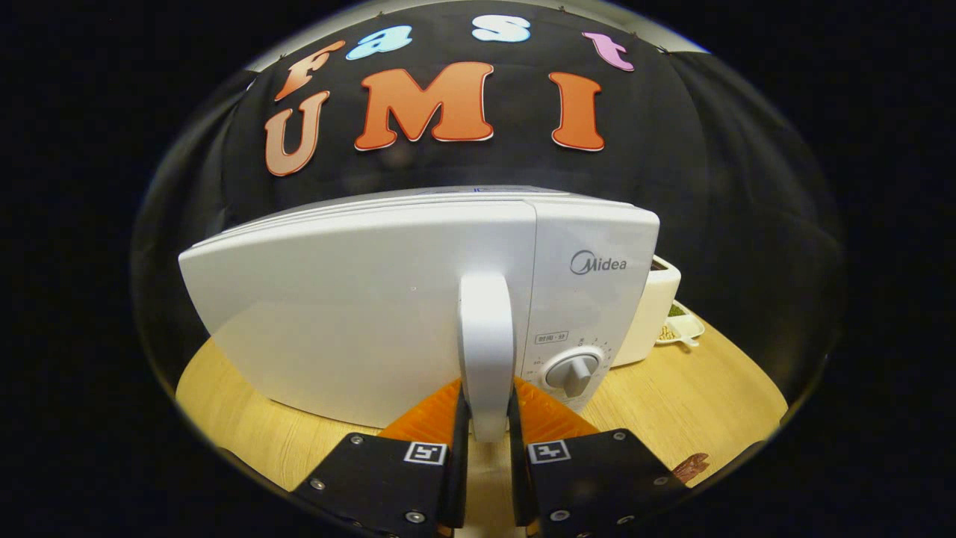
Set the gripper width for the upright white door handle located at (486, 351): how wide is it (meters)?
0.021 m
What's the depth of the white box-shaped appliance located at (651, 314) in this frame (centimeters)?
23.9 cm
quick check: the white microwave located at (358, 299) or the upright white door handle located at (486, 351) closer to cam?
the upright white door handle
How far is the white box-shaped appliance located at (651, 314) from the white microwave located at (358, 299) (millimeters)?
293 mm
